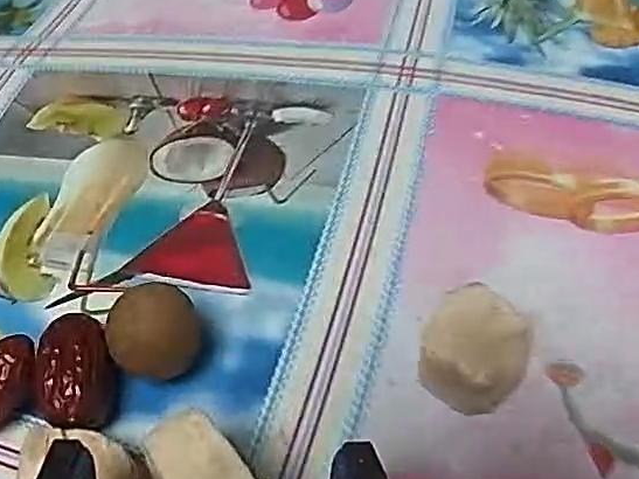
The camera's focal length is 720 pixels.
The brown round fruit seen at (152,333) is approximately 0.021 m in width.
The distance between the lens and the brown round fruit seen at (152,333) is 0.154 m.
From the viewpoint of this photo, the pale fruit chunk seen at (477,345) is 0.142 m away.
